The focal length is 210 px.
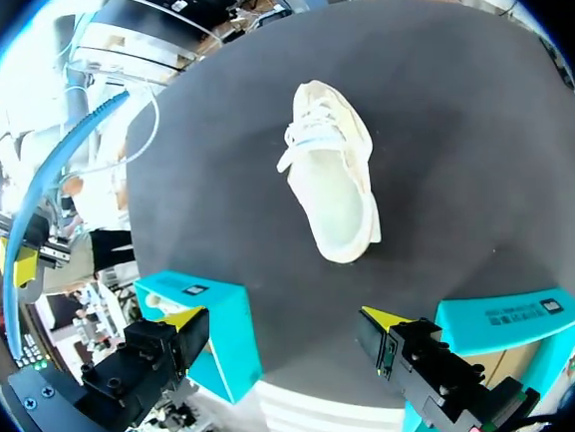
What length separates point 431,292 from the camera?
0.283 meters

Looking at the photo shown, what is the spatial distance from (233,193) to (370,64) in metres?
0.384

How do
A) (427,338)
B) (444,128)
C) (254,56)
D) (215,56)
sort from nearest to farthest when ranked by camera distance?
(427,338) → (444,128) → (254,56) → (215,56)

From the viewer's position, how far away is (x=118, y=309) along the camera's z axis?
1324 millimetres

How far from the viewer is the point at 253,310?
45.9 cm

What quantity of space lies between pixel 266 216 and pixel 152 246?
521mm

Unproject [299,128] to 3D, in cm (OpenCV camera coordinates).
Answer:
(1.6, -11.6, 26.1)

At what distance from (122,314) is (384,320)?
2.095 m

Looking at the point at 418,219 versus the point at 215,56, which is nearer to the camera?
the point at 418,219

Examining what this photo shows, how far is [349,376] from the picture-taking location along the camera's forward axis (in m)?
0.361

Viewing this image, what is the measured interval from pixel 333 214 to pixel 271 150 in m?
0.196

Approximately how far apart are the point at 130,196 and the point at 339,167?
34.15 inches

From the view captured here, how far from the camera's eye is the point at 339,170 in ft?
0.890

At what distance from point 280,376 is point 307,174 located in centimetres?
52.2

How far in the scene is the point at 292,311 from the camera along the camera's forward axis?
41.1 cm

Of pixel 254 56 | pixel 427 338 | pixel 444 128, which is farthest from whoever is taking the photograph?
pixel 254 56

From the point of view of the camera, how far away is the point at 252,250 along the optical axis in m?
0.441

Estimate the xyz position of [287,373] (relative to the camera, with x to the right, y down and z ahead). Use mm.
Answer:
(2, 410, 440)

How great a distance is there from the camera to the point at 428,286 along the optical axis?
0.937ft

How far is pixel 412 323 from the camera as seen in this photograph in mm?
73

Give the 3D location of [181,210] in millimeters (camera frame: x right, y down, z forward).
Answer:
(-296, -20, 541)

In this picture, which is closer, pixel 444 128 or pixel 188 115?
pixel 444 128

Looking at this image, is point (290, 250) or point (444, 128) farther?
point (290, 250)
